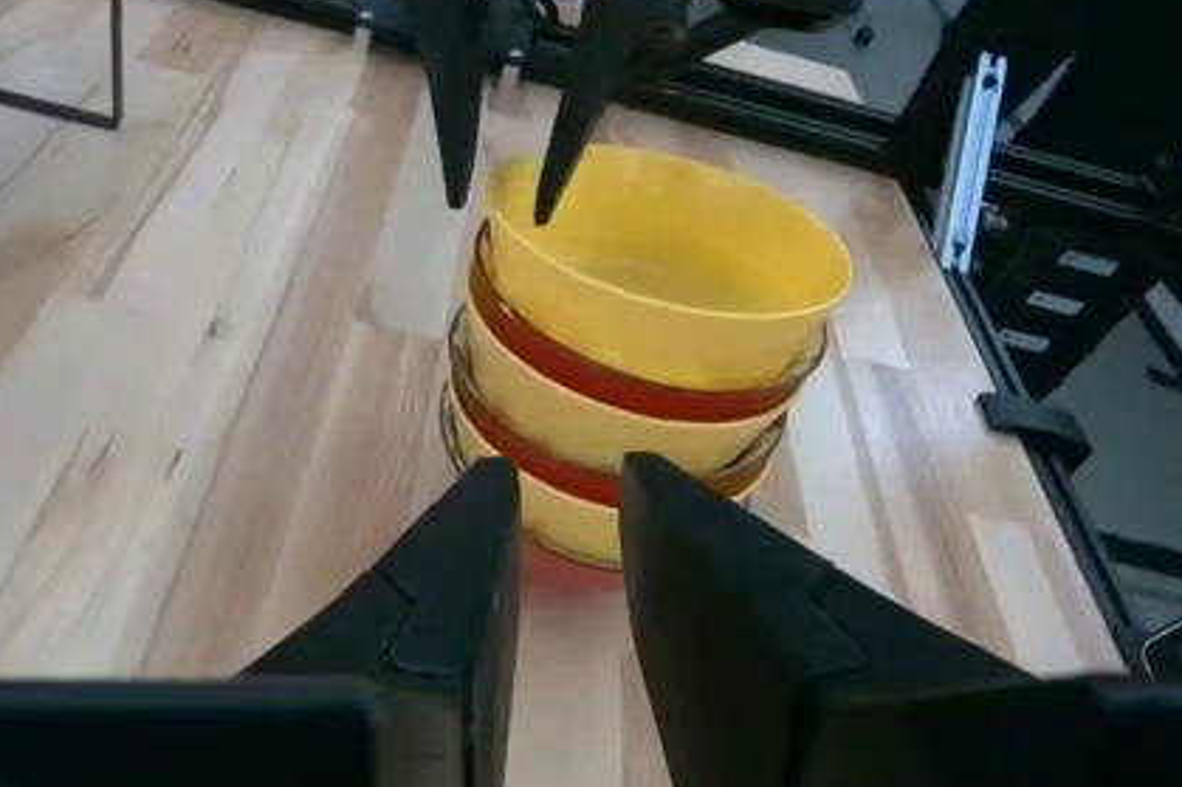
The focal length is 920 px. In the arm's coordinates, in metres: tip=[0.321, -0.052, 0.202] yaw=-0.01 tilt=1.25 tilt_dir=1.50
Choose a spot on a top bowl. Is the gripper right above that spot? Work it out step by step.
Top bowl: at (672, 260)
Where the gripper would land: below the image
Offset right in the image ≈ 0.074 m
Offset up in the image ≈ 0.207 m
Image right, in the arm's axes = (cos(yaw), sin(yaw)) = (cos(-0.01), sin(-0.01)) = (1.000, -0.010)
Image up, in the arm's axes = (-sin(yaw), cos(yaw)) = (0.010, 1.000)
Move = offset right × image right + offset up × image up = 0.074 × (1.000, -0.010) + 0.207 × (0.010, 1.000) = (0.076, 0.206) m
Target = tip + move = (0.321, -0.052) + (0.076, 0.206) = (0.397, 0.154) m
Distance to move = √(0.076² + 0.206²) = 0.220 m
Lined up (within 0.02 m)? 0.220 ≥ 0.02, so no
